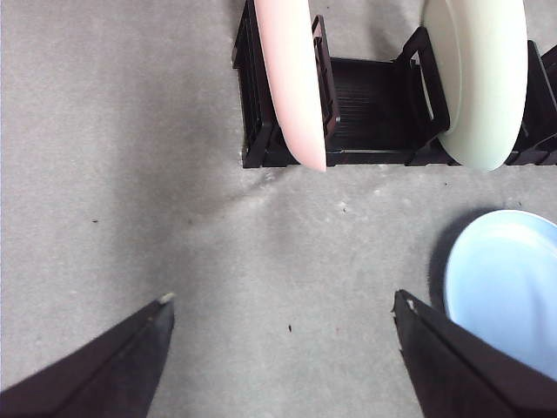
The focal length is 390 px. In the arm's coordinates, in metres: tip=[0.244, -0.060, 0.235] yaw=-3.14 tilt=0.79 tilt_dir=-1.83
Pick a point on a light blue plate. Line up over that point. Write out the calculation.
Light blue plate: pixel (509, 278)
Spot straight below the gripper: (218, 349)
Error right in the image ≈ 0.286 m
Error up in the image ≈ 0.070 m
Image right, in the arm's axes = (cos(yaw), sin(yaw)) = (cos(-3.14), sin(-3.14)) = (-1.000, -0.002)
Image up, in the arm's axes = (-sin(yaw), cos(yaw)) = (0.002, -1.000)
Move = error right × image right + error up × image up = 0.286 × (-1.000, -0.002) + 0.070 × (0.002, -1.000) = (-0.286, -0.071) m
Goal = tip + move = (0.244, -0.060) + (-0.286, -0.071) = (-0.042, -0.131) m
Distance to move = √((-0.286)² + (-0.071)²) = 0.295 m
Lined up before moving (within 0.02 m)? 0.295 ≥ 0.02, so no
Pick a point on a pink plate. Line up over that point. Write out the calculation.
Pink plate: pixel (291, 78)
Spot straight below the gripper: (218, 349)
Error right in the image ≈ 0.018 m
Error up in the image ≈ 0.139 m
Image right, in the arm's axes = (cos(yaw), sin(yaw)) = (cos(-3.14), sin(-3.14)) = (-1.000, -0.002)
Image up, in the arm's axes = (-sin(yaw), cos(yaw)) = (0.002, -1.000)
Move = error right × image right + error up × image up = 0.018 × (-1.000, -0.002) + 0.139 × (0.002, -1.000) = (-0.018, -0.139) m
Goal = tip + move = (0.244, -0.060) + (-0.018, -0.139) = (0.226, -0.199) m
Distance to move = √((-0.018)² + (-0.139)²) = 0.140 m
Lined up before moving (within 0.02 m)? 0.140 ≥ 0.02, so no
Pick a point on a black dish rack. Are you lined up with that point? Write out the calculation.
Black dish rack: pixel (374, 97)
Spot straight below the gripper: (218, 349)
Error right in the image ≈ 0.148 m
Error up in the image ≈ 0.254 m
Image right, in the arm's axes = (cos(yaw), sin(yaw)) = (cos(-3.14), sin(-3.14)) = (-1.000, -0.002)
Image up, in the arm's axes = (-sin(yaw), cos(yaw)) = (0.002, -1.000)
Move = error right × image right + error up × image up = 0.148 × (-1.000, -0.002) + 0.254 × (0.002, -1.000) = (-0.147, -0.254) m
Goal = tip + move = (0.244, -0.060) + (-0.147, -0.254) = (0.097, -0.314) m
Distance to move = √((-0.147)² + (-0.254)²) = 0.293 m
Lined up (within 0.02 m)? 0.293 ≥ 0.02, so no
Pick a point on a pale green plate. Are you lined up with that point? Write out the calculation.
Pale green plate: pixel (478, 78)
Spot straight below the gripper: (218, 349)
Error right in the image ≈ 0.154 m
Error up in the image ≈ 0.170 m
Image right, in the arm's axes = (cos(yaw), sin(yaw)) = (cos(-3.14), sin(-3.14)) = (-1.000, -0.002)
Image up, in the arm's axes = (-sin(yaw), cos(yaw)) = (0.002, -1.000)
Move = error right × image right + error up × image up = 0.154 × (-1.000, -0.002) + 0.170 × (0.002, -1.000) = (-0.154, -0.170) m
Goal = tip + move = (0.244, -0.060) + (-0.154, -0.170) = (0.090, -0.230) m
Distance to move = √((-0.154)² + (-0.170)²) = 0.229 m
Lined up (within 0.02 m)? 0.229 ≥ 0.02, so no
